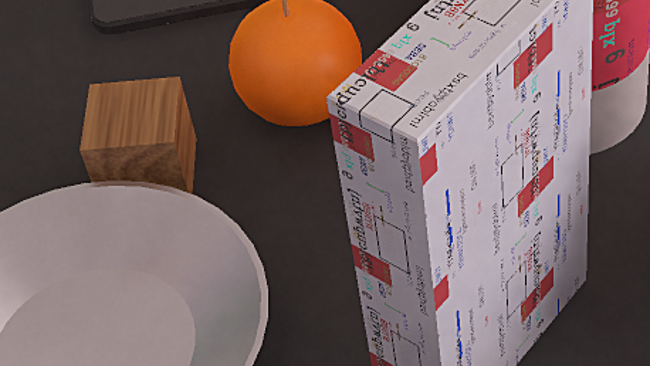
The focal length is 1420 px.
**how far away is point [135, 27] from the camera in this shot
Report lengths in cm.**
72.4 centimetres

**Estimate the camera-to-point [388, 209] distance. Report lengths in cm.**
45.5 centimetres

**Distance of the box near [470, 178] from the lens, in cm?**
45.6 centimetres

